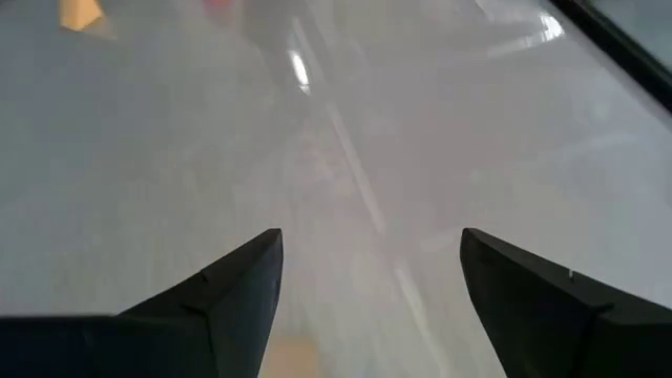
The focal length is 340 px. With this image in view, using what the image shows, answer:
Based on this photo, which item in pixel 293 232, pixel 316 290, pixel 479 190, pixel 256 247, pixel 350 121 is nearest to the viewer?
pixel 256 247

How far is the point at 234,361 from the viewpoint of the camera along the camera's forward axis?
0.233 feet

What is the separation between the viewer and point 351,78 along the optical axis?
378mm

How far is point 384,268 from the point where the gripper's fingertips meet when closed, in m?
0.169

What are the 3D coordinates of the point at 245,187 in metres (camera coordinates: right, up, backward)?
(-0.080, 0.001, -0.305)

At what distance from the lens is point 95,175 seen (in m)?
0.309

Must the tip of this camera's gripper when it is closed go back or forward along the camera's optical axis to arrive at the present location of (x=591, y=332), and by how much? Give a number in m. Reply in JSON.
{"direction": "back", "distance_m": 0.051}

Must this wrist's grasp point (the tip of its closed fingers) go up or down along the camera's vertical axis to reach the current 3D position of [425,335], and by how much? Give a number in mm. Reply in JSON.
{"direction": "down", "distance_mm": 88}

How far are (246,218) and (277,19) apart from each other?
280 millimetres

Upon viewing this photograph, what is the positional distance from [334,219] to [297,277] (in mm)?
57

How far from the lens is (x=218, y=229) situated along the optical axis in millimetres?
284

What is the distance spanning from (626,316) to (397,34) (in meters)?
0.422

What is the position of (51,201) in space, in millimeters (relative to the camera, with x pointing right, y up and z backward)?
(-247, -11, -295)

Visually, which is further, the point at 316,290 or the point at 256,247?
the point at 316,290

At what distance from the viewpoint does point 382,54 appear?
40.0 centimetres

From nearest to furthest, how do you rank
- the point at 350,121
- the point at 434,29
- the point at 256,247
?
the point at 256,247 < the point at 350,121 < the point at 434,29

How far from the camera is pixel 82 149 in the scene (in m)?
0.324

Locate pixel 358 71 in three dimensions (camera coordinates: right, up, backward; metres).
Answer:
(0.027, 0.131, -0.383)

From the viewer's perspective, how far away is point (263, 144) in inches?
12.99

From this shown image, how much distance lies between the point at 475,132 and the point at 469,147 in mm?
21

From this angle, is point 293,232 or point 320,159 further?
point 320,159

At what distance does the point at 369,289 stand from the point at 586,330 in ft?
0.685

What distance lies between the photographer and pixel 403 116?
0.351 meters

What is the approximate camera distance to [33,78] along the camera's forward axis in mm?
372

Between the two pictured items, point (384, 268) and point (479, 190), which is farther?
point (479, 190)

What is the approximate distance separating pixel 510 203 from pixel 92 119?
1.352ft

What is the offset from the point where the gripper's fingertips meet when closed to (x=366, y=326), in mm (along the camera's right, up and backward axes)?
(13, -82, -138)
